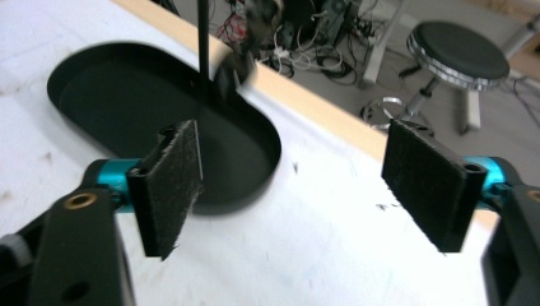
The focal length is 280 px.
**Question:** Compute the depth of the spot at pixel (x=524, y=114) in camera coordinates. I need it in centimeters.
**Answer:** approximately 167.4 cm

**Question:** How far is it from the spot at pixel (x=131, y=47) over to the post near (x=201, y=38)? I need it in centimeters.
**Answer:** approximately 14.0 cm

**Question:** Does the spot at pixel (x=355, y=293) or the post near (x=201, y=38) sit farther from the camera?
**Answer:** the post near (x=201, y=38)

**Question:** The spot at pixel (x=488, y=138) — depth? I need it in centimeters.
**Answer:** approximately 147.1 cm

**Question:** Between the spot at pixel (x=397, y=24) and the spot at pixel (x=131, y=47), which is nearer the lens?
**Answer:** the spot at pixel (x=131, y=47)

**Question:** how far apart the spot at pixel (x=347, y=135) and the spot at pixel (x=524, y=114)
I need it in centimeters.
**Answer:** approximately 193.8 cm

